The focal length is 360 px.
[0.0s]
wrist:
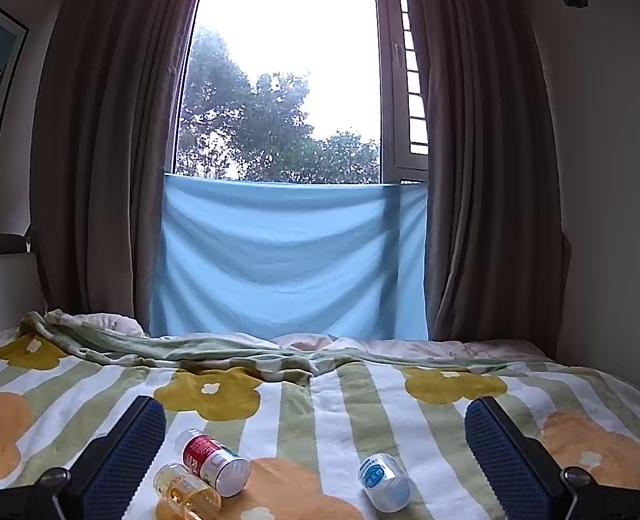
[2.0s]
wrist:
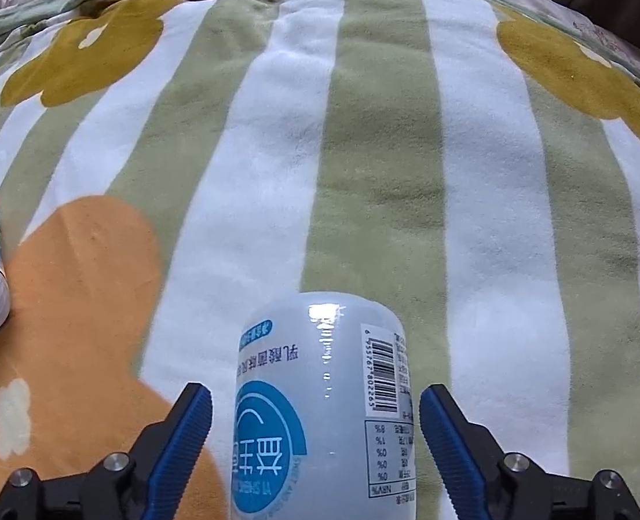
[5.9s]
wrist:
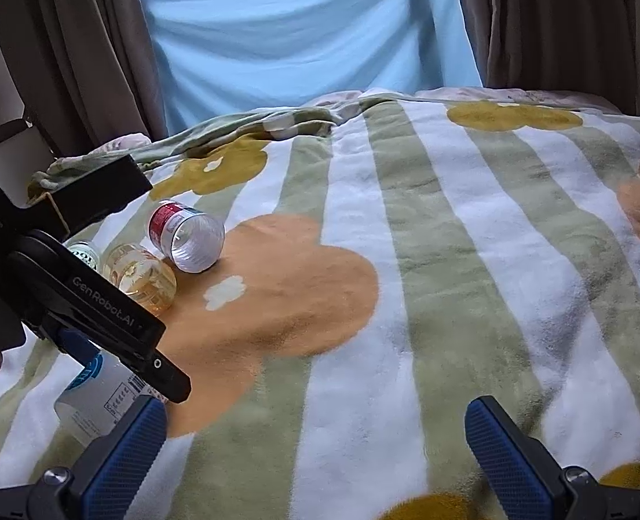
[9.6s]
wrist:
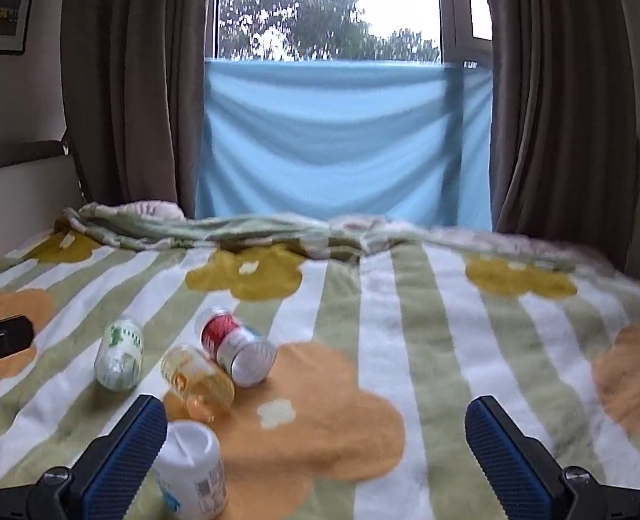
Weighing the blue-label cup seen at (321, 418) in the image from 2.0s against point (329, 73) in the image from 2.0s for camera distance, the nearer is the blue-label cup seen at (321, 418) in the image from 2.0s.
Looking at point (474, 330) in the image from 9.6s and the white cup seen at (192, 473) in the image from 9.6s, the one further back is point (474, 330) in the image from 9.6s.
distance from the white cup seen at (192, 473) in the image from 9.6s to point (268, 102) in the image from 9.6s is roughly 1.207 m
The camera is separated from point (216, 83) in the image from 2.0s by 0.244 m.
